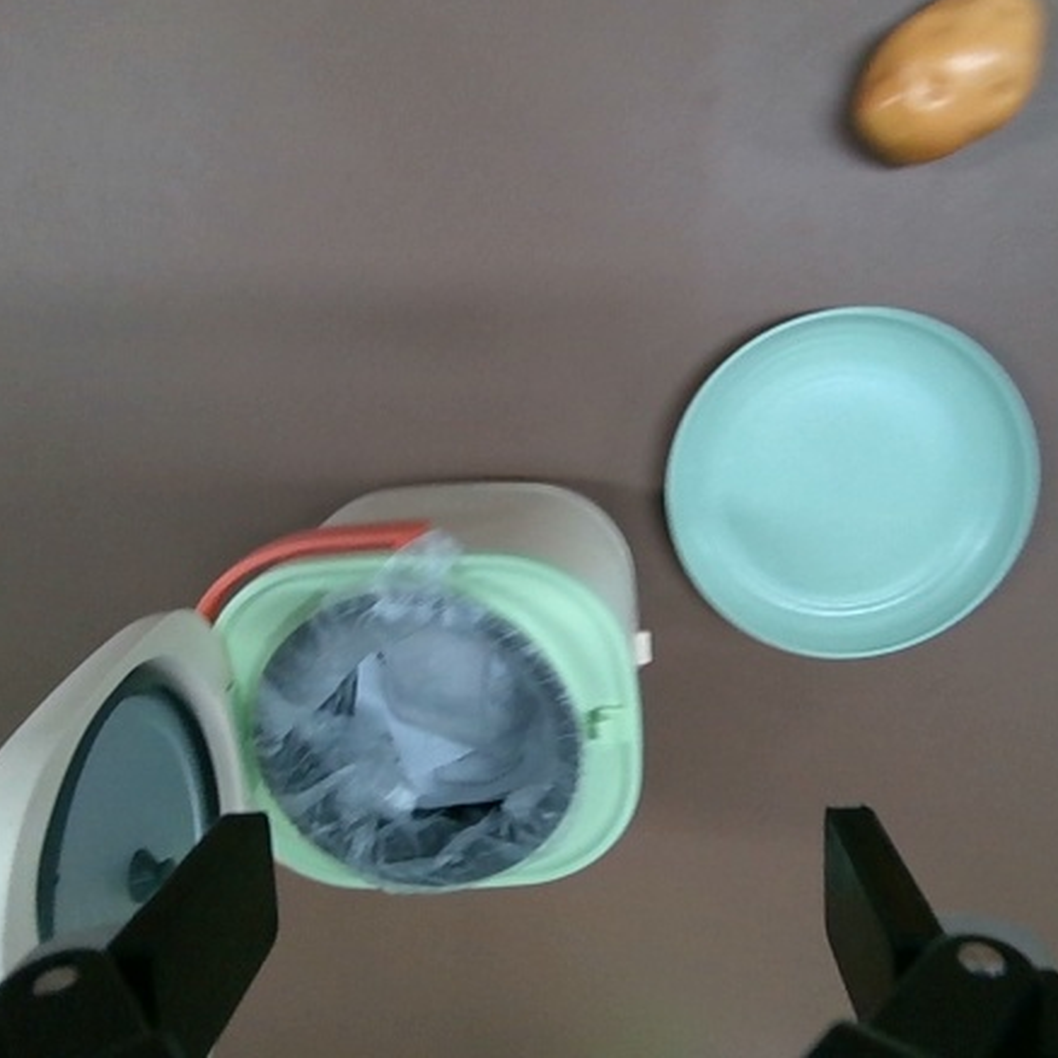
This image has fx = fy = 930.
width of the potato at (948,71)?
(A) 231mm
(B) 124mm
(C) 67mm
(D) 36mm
C
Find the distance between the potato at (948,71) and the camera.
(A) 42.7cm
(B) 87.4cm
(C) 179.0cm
A
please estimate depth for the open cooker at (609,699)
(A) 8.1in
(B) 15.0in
B
